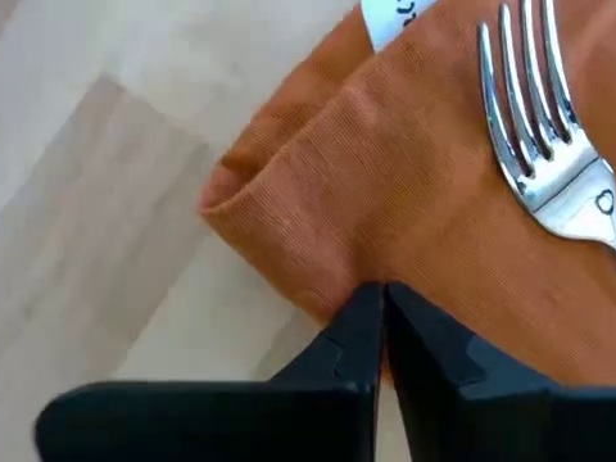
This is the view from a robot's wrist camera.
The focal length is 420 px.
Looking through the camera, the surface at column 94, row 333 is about 0.105 m away.
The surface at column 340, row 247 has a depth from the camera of 0.100 m.
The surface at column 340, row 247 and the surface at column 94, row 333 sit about 0.064 m from each other.
